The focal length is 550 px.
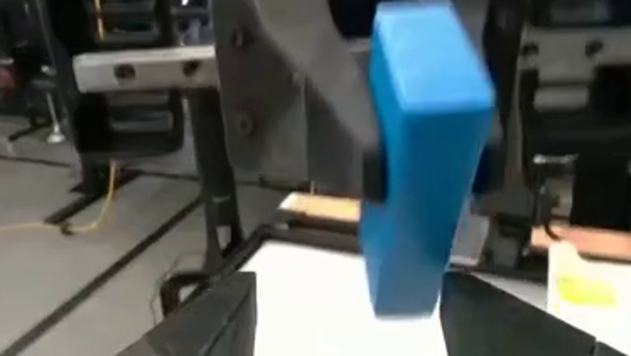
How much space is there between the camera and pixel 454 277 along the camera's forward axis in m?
0.102

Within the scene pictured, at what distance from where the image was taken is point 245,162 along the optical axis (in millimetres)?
156

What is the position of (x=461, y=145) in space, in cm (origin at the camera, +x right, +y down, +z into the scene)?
(2.1, -0.5, 8.2)

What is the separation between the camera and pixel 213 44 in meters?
0.157

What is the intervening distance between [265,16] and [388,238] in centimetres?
6.5

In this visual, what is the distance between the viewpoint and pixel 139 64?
158mm

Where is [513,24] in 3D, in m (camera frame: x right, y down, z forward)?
(0.052, -0.041, 0.149)

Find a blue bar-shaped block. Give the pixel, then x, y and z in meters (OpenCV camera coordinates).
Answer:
[424,135], at (0.016, -0.006, 0.080)

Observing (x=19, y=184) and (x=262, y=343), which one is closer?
(x=262, y=343)

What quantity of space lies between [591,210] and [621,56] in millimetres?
880

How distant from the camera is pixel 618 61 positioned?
0.577ft

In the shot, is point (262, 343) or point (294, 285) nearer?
point (262, 343)

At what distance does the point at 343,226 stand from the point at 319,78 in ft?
2.653

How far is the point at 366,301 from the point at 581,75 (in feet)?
1.895

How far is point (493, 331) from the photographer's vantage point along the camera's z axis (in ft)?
0.267

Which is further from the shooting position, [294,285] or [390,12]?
[294,285]

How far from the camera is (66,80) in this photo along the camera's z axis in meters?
0.156

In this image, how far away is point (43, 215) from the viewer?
3552mm
